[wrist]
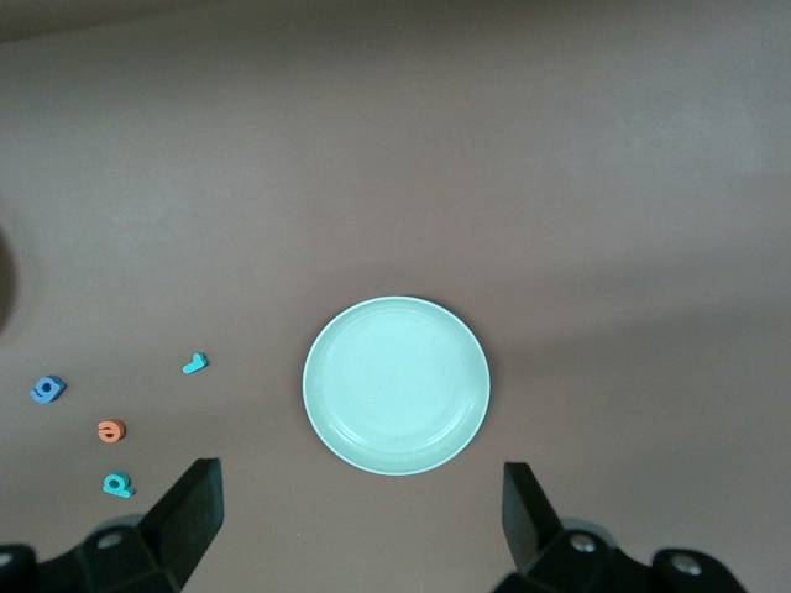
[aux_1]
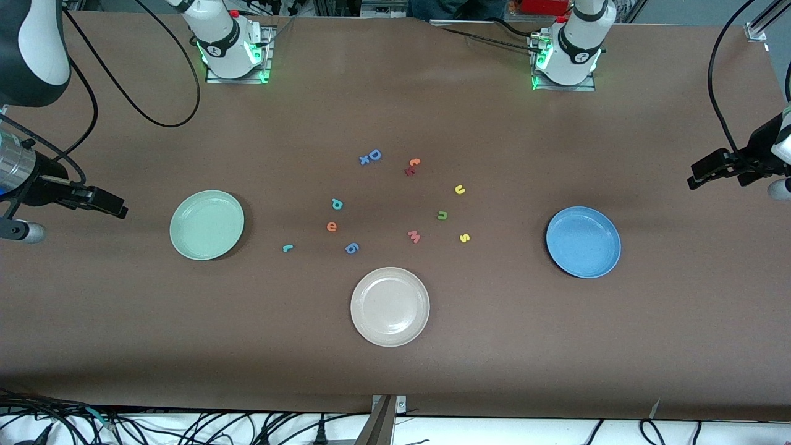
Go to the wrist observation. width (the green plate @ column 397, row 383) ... 199 mm
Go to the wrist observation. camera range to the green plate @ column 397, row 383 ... 527 mm
